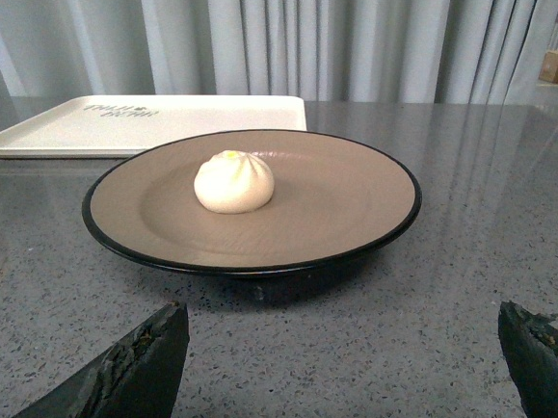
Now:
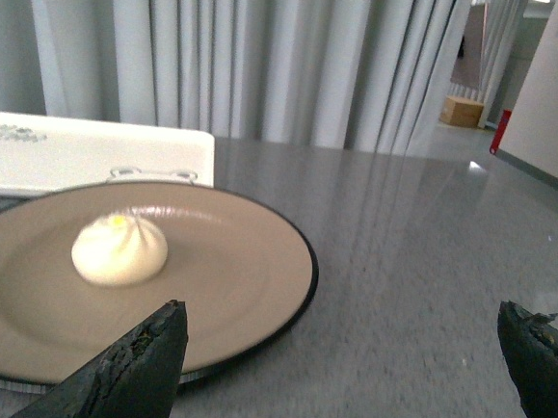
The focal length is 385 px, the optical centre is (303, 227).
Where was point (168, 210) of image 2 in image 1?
[270, 153]
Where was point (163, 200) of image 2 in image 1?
[265, 145]
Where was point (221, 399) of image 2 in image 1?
[332, 306]
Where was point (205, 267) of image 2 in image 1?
[308, 199]
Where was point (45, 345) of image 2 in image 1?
[183, 247]
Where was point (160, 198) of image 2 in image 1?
[263, 144]
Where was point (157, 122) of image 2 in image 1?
[250, 92]
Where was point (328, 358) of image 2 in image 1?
[433, 278]
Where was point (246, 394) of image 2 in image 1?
[355, 303]
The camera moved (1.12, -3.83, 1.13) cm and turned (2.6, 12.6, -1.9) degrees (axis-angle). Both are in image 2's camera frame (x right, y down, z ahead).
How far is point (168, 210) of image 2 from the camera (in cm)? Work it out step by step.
Same point in image 1: (270, 153)
Lens distortion: small
Corrected for the turn = (270, 153) rotated by (-2.6, -12.6, 1.9) degrees = (185, 166)
Parallax in y = 166 - 210 = -44 px
Pixels from centre = 166 - 227 = -61 px
Depth = (focal length · move down - pixels from centre · move ahead) / parallax = (385 · (-3.83) - (-61) · 1.13) / (-44) = (-1474.55 - (-68.93)) / (-44) = -1405.62 / (-44) = 31.9 cm
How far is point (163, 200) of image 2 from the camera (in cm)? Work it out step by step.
Same point in image 1: (265, 145)
Lens distortion: small
Corrected for the turn = (265, 145) rotated by (-2.6, -12.6, 1.9) degrees = (180, 157)
Parallax in y = 157 - 200 = -43 px
Pixels from centre = 157 - 227 = -70 px
Depth = (focal length · move down - pixels from centre · move ahead) / parallax = (385 · (-3.83) - (-70) · 1.13) / (-43) = (-1474.55 - (-79.1)) / (-43) = -1395.45 / (-43) = 32.5 cm
